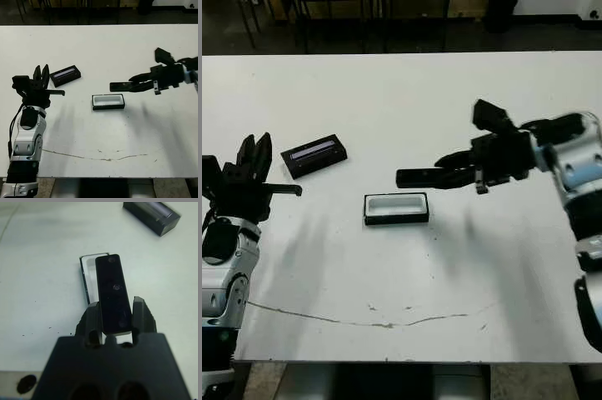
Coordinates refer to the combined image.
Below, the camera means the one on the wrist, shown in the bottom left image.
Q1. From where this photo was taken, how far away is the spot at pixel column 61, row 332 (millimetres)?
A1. Depth: 180 millimetres.

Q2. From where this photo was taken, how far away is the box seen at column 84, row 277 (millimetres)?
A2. Depth: 187 millimetres.

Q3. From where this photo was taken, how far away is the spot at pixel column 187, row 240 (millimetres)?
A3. Depth: 234 millimetres.

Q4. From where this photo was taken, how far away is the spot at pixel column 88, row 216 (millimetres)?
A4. Depth: 269 millimetres.

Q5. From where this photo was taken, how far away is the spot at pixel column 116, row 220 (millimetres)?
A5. Depth: 261 millimetres.

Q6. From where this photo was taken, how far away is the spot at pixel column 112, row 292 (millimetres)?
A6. Depth: 117 millimetres.

